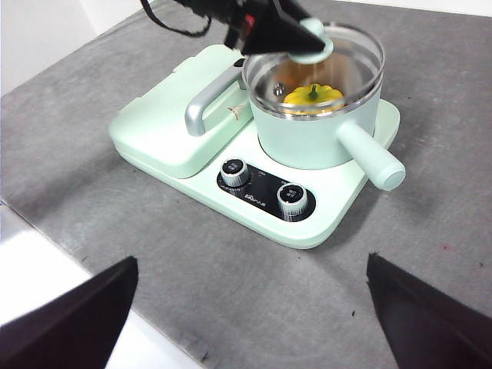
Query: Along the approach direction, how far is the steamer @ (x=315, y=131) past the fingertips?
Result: Around 0.267 m
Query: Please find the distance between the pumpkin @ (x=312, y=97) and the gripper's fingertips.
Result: Around 0.340 m
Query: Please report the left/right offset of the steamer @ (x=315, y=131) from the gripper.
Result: Right 0.069 m
